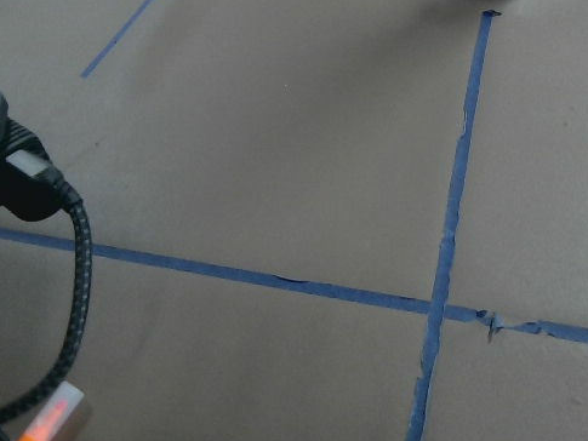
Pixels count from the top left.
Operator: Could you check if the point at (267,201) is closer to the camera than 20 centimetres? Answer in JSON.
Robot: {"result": false}
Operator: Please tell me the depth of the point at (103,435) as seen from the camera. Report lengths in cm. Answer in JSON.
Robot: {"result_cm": 33.6}
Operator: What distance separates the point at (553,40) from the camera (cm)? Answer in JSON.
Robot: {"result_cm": 50.7}
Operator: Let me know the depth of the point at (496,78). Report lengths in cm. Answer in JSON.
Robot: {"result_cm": 48.5}
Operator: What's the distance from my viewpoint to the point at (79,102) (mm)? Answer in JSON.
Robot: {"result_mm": 568}
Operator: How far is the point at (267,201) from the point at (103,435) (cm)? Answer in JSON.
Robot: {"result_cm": 19.8}
